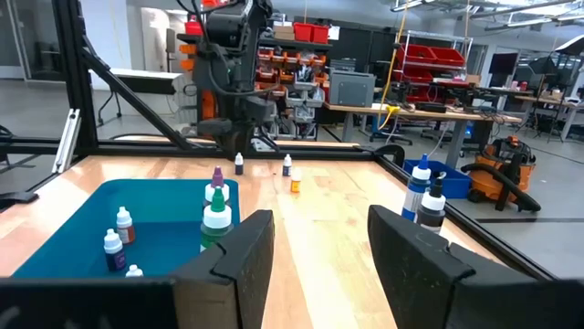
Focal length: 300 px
Operator: To set a block down between the black cap at pixel column 436, row 187 and the green cap at pixel column 217, row 204 in the image, which side of the black cap at pixel column 436, row 187 should it go on, right or left?
Robot: left
Operator: Moving your eyes upward from the bottom of the picture, which do you hit first: the black cap at pixel column 436, row 187 or the bottle at pixel column 112, row 242?
Robot: the bottle
Operator: Which direction, right or left, do you sweep the green cap at pixel column 217, row 204 to get it farther from the gripper, as the camera sees it?
Robot: left
Operator: Would the left arm have the shorter reach to the black cap at pixel column 436, row 187, if arms stood at the photo's left and right edges?
Robot: no
Operator: If the camera swivels sideways, in which direction, right or left, is the bottle at pixel column 112, row 242 lost before it is ever centred?
Robot: right
